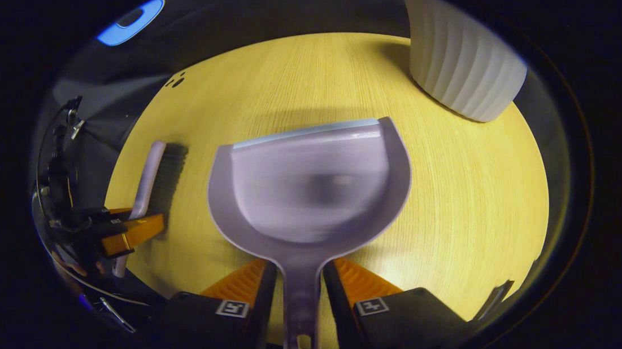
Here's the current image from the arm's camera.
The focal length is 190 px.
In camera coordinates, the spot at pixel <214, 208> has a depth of 15 cm.
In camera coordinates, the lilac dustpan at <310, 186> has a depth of 18 cm.
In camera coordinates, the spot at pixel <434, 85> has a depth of 18 cm.
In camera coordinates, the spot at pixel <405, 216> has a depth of 16 cm.
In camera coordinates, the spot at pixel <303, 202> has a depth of 17 cm.
